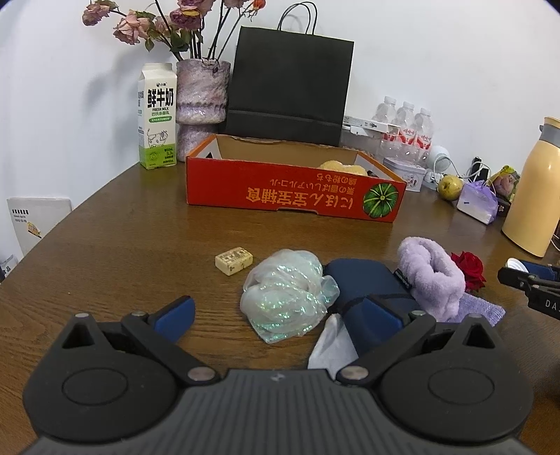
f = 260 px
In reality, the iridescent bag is 7 centimetres wide.
